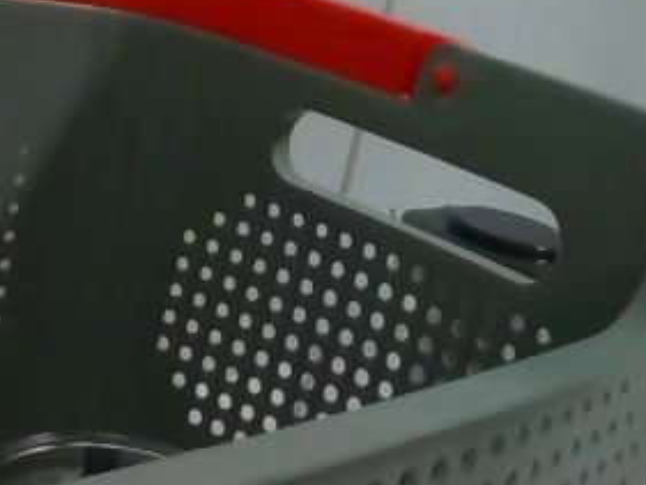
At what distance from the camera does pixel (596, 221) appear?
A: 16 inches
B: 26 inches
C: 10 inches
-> A
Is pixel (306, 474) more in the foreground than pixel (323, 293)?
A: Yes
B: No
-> A
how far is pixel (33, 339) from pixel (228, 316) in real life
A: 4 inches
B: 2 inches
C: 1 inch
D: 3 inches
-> D
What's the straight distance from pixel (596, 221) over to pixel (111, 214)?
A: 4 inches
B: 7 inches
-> B
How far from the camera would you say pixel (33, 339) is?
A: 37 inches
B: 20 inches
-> B
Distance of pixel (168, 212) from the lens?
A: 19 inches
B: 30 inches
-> A
